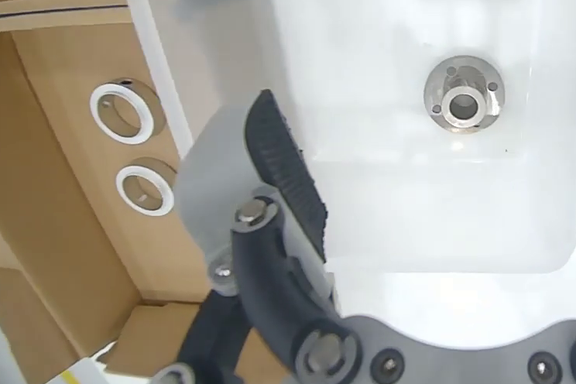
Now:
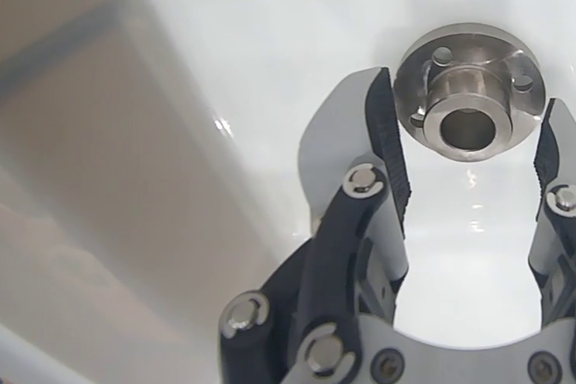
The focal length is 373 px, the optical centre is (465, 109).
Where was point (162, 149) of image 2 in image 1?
[258, 67]
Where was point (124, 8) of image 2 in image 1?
out of view
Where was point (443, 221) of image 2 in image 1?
[423, 146]
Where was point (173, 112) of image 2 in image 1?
[266, 49]
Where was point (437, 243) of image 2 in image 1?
[418, 168]
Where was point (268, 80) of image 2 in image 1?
[327, 33]
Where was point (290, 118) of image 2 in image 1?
[335, 59]
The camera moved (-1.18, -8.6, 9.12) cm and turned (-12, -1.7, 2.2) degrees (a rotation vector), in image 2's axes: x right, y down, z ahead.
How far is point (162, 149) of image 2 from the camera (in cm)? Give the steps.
In image 1: (258, 67)
Lens distortion: too large to triangulate
Depth ≈ 13.8 cm
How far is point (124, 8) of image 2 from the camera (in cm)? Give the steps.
In image 1: out of view, so can't triangulate
Depth ≈ 11.9 cm
